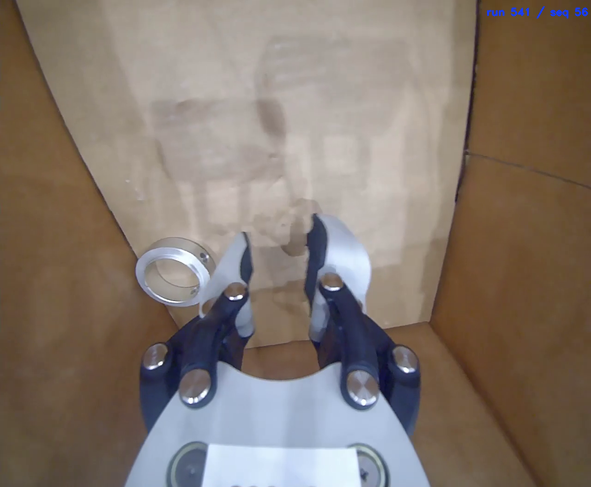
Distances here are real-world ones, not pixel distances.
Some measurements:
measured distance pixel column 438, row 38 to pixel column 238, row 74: 0.10 meters
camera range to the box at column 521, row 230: 0.10 meters
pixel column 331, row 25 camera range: 0.09 meters
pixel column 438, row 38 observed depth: 0.10 meters
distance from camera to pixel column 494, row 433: 0.11 meters
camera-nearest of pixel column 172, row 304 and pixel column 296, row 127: Pixel column 296, row 127
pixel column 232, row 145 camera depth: 0.12 meters
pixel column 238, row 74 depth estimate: 0.10 meters
